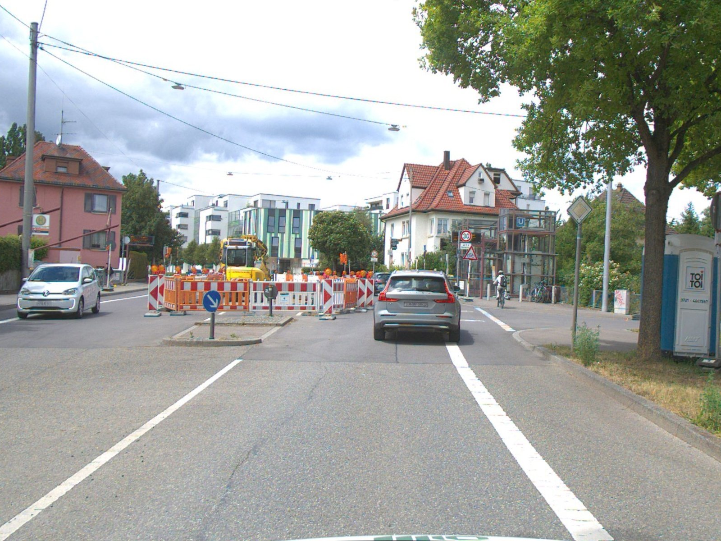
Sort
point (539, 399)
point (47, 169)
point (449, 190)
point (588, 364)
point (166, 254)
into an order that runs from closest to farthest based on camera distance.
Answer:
1. point (539, 399)
2. point (588, 364)
3. point (47, 169)
4. point (166, 254)
5. point (449, 190)

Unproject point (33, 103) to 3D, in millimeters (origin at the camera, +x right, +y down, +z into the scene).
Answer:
(-15122, -7384, 34400)

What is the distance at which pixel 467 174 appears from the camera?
241ft

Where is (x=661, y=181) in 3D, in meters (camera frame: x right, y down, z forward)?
(5.18, -1.47, 12.30)

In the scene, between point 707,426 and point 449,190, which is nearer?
point 707,426

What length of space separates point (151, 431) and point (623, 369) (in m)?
7.00

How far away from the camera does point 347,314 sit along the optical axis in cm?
2431

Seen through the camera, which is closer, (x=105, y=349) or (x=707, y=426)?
(x=707, y=426)

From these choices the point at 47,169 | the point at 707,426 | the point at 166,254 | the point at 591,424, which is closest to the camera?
the point at 707,426

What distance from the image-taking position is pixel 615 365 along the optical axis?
11.0 metres

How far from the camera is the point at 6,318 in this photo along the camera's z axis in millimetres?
20940

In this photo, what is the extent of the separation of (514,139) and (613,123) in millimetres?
2596

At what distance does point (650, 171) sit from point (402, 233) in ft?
210

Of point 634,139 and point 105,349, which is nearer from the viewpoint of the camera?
point 634,139

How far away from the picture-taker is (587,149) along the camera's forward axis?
1541 cm

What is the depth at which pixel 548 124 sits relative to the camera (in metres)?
15.0

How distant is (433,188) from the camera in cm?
7471

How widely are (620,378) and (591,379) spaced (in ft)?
1.39

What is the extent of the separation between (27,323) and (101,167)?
46653mm

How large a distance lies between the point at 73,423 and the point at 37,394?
1903 millimetres

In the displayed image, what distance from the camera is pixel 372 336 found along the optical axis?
53.9 ft

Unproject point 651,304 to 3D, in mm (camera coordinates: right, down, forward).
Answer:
(4985, 563, 12263)

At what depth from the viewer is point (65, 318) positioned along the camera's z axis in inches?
820
